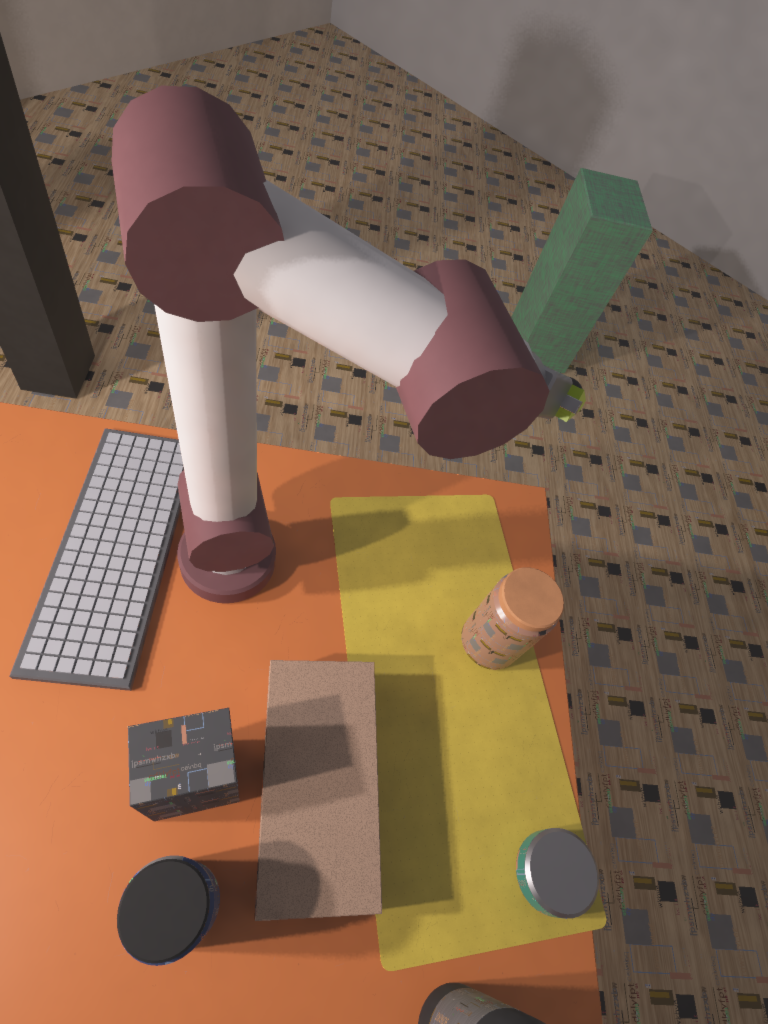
Estimate the distance from the camera to the keyboard located at 107,567. Give it in mm.
about 758 mm
Quick one: depth of the jar located at 167,909? Give it in mm.
about 485 mm
Range to the surface at 118,609? Give it in mm.
about 730 mm
Compare the depth of the box located at 319,793 and the surface at 59,192; which is closer to the camera?
the box located at 319,793
